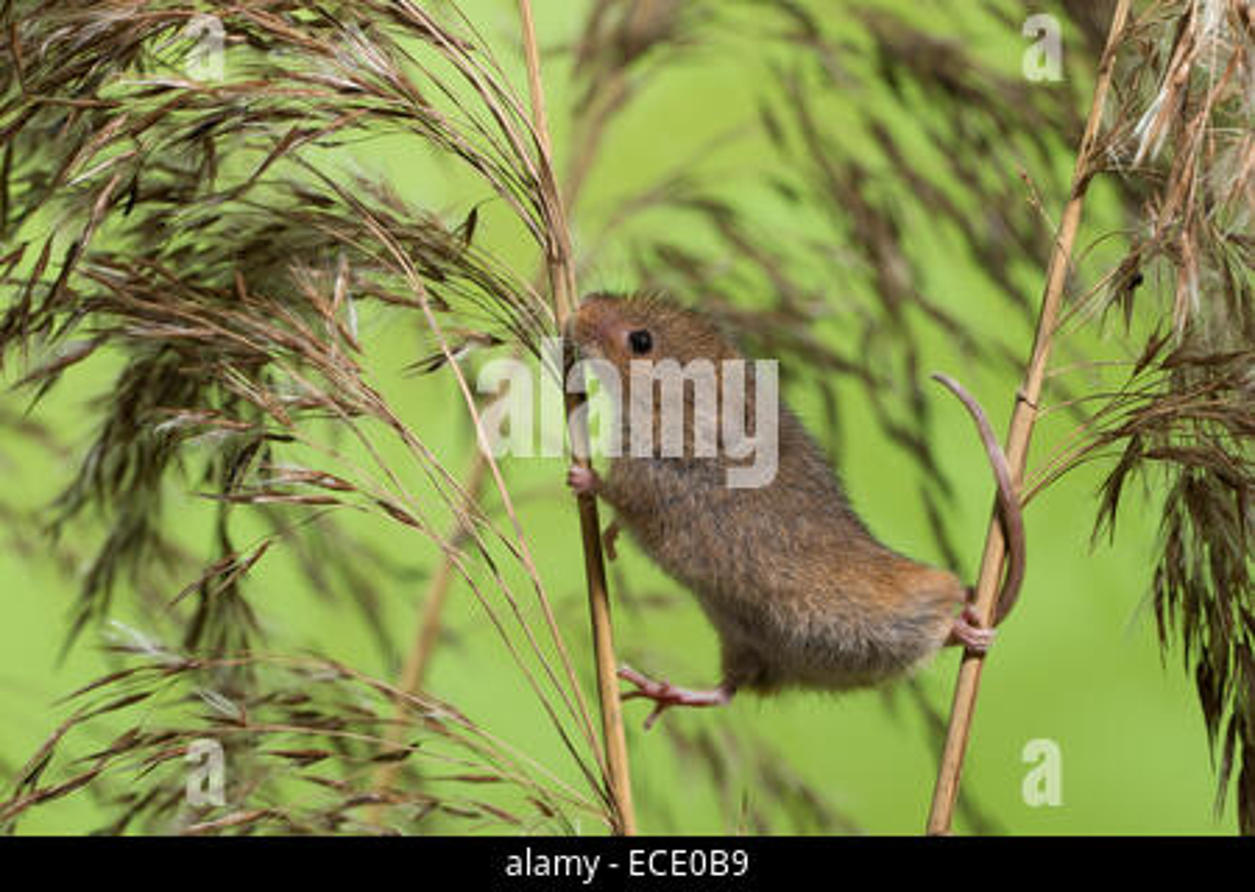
dist the spot at <1036, 9> to the harvest mouse near <765, 531>: 6.6 cm.
depth of the harvest mouse near <765, 531>: 27.1 cm.
the spot at <687, 728> depth value: 32.3 cm.
depth of the spot at <146, 369>: 26.3 cm.
the spot at <135, 754> distance from viewpoint: 23.7 cm.
